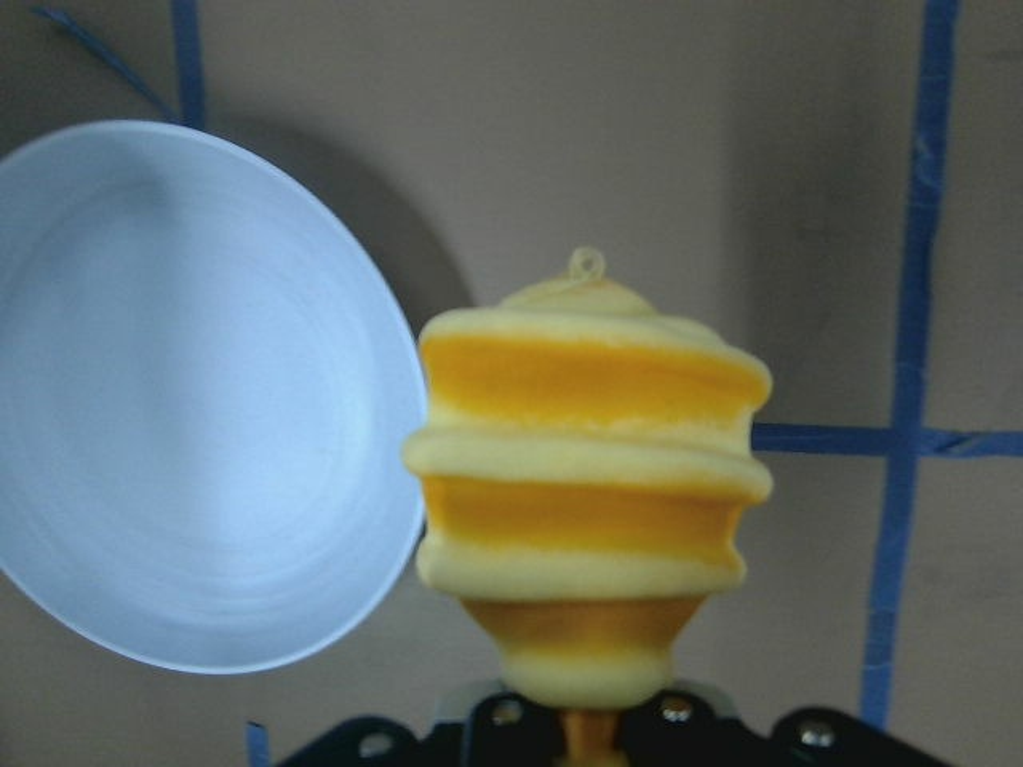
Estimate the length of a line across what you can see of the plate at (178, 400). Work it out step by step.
Actual size ≈ 20.2 cm
Edge pixels: (212, 136), (212, 673)
Size in pixels = 673 - 136 = 537 px
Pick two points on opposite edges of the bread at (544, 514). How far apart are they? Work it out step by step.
Actual size ≈ 5.8 cm
Edge pixels: (477, 622), (670, 316)
Size in pixels = √((670 - 477)² + (622 - 316)²) = 362 px
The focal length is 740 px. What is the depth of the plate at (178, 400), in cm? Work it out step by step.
Depth = focal length × actual size / size in pixels = 740 × 20.2 / 537 = 27.8 cm
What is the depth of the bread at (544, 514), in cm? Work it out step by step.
Depth = focal length × actual size / size in pixels = 740 × 5.8 / 362 = 11.9 cm
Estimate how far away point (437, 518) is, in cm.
11.8
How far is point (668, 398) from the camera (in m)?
0.116
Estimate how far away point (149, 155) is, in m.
0.254
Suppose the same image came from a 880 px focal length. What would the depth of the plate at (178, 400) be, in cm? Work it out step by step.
Depth = focal length × actual size / size in pixels = 880 × 20.2 / 537 = 33.1 cm
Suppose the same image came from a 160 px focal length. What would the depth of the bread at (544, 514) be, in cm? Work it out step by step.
Depth = focal length × actual size / size in pixels = 160 × 5.8 / 362 = 2.6 cm
